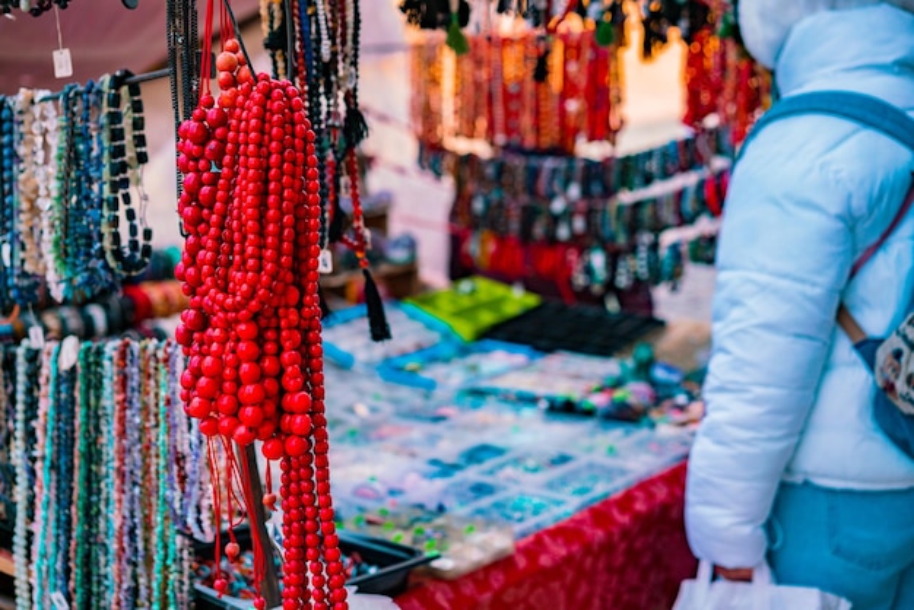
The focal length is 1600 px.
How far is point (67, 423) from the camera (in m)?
1.774
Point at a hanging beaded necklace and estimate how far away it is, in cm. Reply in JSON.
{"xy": [124, 178], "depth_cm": 173.5}
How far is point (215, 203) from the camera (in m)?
1.448
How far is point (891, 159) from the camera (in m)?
1.697
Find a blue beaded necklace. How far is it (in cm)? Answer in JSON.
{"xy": [88, 203], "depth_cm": 175.4}
